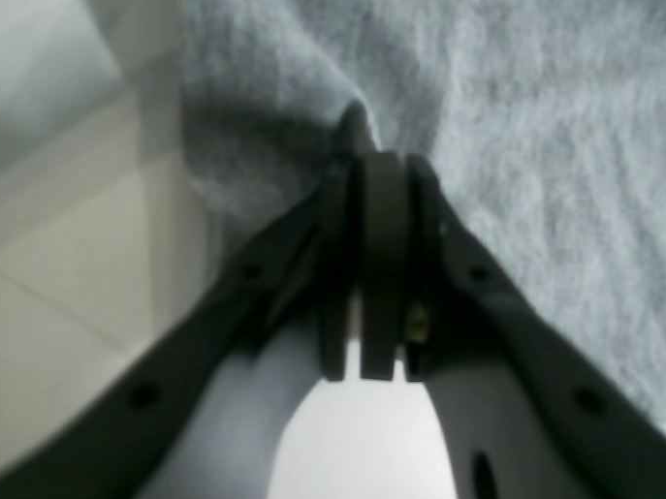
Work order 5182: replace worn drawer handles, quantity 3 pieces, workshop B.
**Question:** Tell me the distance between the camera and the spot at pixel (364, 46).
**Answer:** It's roughly 12.1 centimeters from the lens.

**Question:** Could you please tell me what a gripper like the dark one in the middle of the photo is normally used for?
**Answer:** Grasping and holding objects

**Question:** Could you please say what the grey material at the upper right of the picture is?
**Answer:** Grey fabric

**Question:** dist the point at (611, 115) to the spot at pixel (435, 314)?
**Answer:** 11.3 centimeters

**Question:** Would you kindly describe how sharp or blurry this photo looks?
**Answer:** The photo looks soft and blurry overall.

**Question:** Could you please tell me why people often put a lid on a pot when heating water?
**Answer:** A lid keeps the heat in, so the water boils faster.

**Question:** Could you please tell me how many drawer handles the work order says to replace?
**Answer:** The work order says to replace 3 drawer handles.

